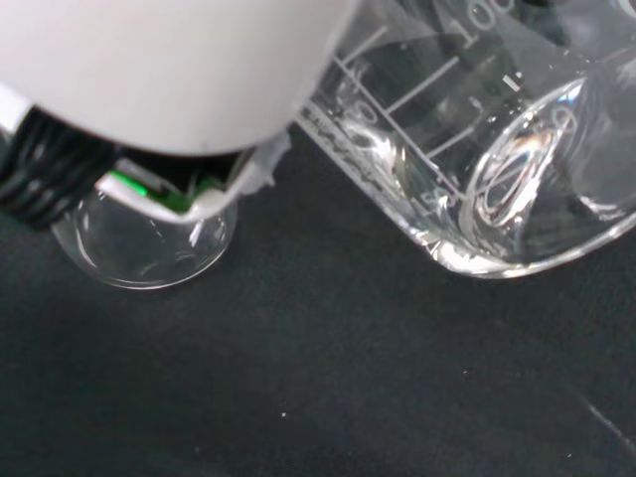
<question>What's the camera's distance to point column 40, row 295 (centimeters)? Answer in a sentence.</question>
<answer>The estimated depth of point column 40, row 295 from the camera is 20.4 centimeters.</answer>
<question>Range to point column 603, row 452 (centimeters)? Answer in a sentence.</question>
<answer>The range from the camera to point column 603, row 452 is 18.4 centimeters.</answer>
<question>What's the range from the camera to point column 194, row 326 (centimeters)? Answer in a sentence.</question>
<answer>Point column 194, row 326 has a depth from the camera of 20.0 centimeters.</answer>
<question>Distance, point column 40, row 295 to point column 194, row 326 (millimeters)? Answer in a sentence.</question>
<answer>In the real scene, point column 40, row 295 and point column 194, row 326 are separated by 53 millimeters, point to point.</answer>
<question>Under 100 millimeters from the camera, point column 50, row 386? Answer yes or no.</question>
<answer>no</answer>
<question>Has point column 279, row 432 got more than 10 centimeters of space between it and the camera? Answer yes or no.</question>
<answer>yes</answer>
